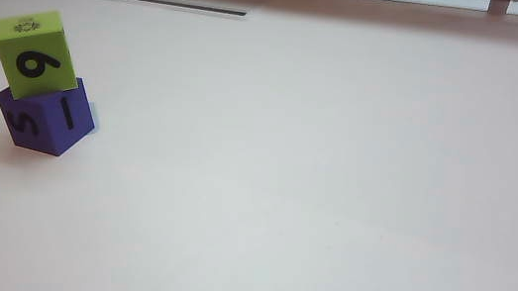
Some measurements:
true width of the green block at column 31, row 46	5 centimeters
